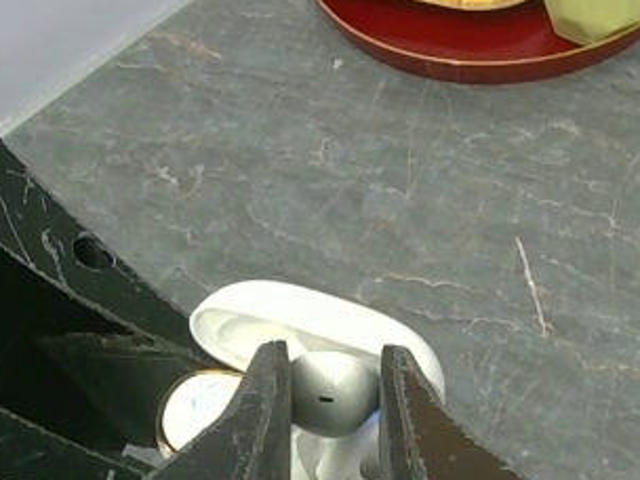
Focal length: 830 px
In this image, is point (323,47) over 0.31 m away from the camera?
Yes
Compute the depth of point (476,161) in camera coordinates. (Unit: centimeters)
53.1 cm
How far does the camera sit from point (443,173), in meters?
0.530 m
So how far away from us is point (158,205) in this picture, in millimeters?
555 mm
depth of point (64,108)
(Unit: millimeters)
628 mm
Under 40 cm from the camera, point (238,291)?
Yes
